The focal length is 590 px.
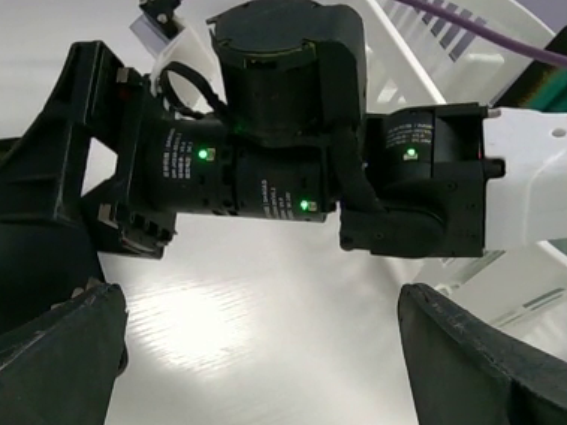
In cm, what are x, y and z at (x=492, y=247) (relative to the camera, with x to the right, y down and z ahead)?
(11.4, 1.9, 31.7)

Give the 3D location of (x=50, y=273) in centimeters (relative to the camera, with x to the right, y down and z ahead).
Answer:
(-16.2, 4.2, 40.3)

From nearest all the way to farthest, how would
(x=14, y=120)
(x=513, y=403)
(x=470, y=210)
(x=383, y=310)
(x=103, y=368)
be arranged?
(x=513, y=403), (x=103, y=368), (x=470, y=210), (x=14, y=120), (x=383, y=310)

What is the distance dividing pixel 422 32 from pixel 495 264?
35.8cm

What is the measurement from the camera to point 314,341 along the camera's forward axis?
0.495 m

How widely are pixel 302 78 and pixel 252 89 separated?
2.5 cm

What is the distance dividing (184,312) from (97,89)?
7.87 inches

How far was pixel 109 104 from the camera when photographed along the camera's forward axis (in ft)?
1.085

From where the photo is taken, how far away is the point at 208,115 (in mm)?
358

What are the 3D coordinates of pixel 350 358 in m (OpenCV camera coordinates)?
(0.058, 0.126, 0.504)

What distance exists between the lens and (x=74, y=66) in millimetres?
328

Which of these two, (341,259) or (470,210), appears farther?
(341,259)

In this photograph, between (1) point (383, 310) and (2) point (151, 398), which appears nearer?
(2) point (151, 398)

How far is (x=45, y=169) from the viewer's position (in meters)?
0.324

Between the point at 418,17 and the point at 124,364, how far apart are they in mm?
532

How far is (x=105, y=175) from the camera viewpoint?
0.496 m

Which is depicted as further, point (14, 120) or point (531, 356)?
point (14, 120)

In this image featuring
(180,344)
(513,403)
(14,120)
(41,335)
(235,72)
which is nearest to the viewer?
(513,403)

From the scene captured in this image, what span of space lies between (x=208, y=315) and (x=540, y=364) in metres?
0.391

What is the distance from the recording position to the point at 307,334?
1.631ft

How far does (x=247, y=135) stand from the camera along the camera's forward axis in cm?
31.1

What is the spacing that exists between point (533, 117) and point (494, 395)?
0.867 feet

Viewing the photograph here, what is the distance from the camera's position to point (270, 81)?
0.278 meters
